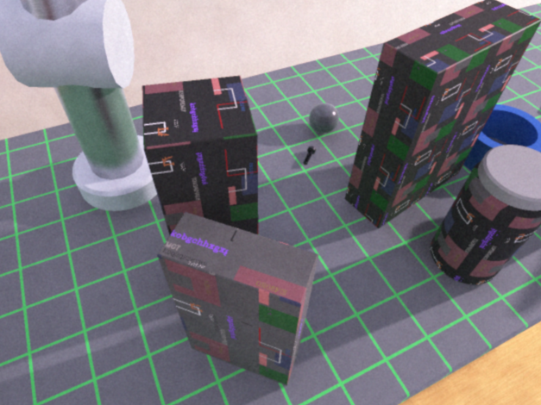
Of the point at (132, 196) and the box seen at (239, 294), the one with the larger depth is the point at (132, 196).
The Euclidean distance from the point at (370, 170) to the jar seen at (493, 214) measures 5.2 inches.
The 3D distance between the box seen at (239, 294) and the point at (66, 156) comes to 16.1 inches.
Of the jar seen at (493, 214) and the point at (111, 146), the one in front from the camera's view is the jar seen at (493, 214).
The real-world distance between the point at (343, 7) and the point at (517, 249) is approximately 26.6 inches.
